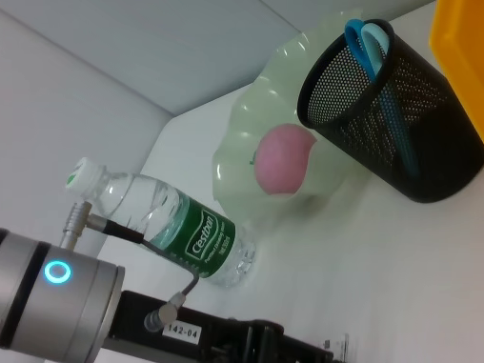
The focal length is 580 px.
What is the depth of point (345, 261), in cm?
42.9
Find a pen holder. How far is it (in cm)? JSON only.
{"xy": [431, 106], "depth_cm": 35.8}
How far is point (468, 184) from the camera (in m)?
0.38
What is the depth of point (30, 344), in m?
0.31
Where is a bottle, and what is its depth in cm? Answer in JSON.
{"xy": [195, 234], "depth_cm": 50.2}
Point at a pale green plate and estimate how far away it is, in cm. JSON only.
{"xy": [268, 105], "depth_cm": 59.9}
